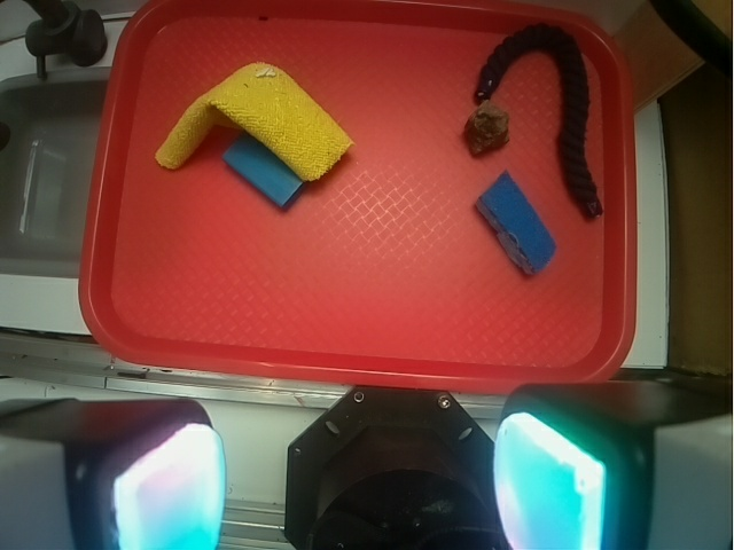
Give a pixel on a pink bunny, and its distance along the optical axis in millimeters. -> The camera can't see the pink bunny from here.
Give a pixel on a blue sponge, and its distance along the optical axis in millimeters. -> (517, 220), 266 mm
